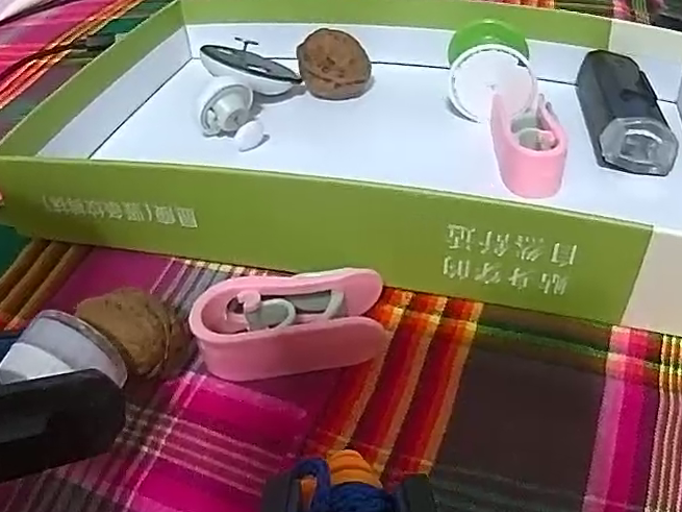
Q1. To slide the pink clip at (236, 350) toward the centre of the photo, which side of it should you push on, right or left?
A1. left

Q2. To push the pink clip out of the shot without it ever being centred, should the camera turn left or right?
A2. right

